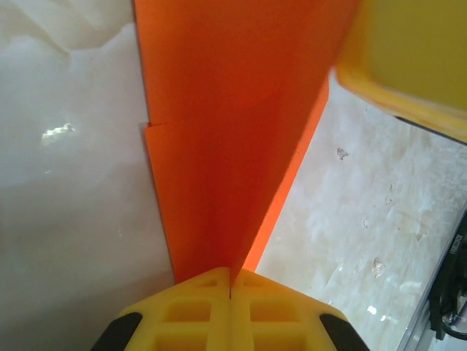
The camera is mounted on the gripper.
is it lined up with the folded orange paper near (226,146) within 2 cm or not No.
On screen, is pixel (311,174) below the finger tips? No.
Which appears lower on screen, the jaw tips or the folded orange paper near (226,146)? The jaw tips.
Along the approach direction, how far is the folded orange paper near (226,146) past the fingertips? ~1.5 cm.
